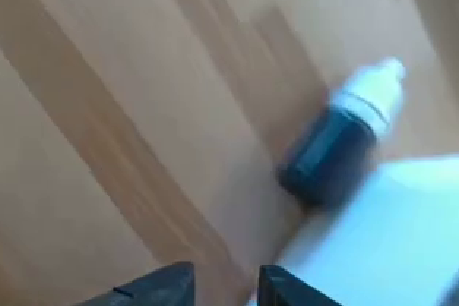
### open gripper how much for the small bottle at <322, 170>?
17 mm.

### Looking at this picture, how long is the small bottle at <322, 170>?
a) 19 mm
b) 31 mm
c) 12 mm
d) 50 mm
d

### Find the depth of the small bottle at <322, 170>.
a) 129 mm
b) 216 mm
a

